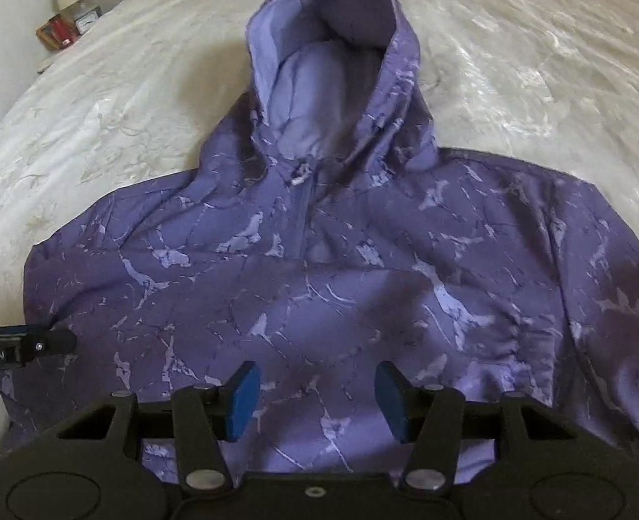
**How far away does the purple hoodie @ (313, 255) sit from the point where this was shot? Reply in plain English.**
From the lens, the purple hoodie @ (313, 255) is about 224 millimeters away.

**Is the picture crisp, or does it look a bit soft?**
It looks a bit soft, with the fine details slightly smeared.

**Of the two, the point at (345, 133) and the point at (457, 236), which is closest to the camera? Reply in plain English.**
Between the point at (345, 133) and the point at (457, 236), the one closer to the camera is the point at (457, 236).

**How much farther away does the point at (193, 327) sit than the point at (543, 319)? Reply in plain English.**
Compared with the point at (543, 319), the point at (193, 327) is farther from the lens by 39 millimeters.

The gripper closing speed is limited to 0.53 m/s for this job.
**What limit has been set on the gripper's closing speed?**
The closing speed is limited to 0.53 m/s.

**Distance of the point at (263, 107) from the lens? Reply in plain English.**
From the lens, the point at (263, 107) is about 275 millimeters away.

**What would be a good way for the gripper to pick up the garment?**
Pinch a fold of fabric gently and lift slowly.

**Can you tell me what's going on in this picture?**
A purple patterned hooded top is spread out on a shiny cream cover, with black gripper parts with blue tips in the foreground.

